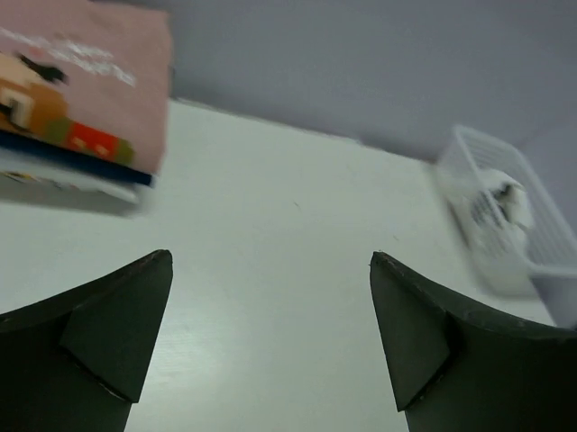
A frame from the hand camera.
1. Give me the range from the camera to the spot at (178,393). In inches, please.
Roughly 14.0 inches.
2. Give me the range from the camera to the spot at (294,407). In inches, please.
Roughly 15.8 inches.
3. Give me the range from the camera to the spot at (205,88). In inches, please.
Roughly 22.9 inches.
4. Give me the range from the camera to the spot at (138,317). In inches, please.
Roughly 4.6 inches.
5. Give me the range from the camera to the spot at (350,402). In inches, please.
Roughly 17.1 inches.
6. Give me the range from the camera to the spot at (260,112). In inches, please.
Roughly 25.4 inches.
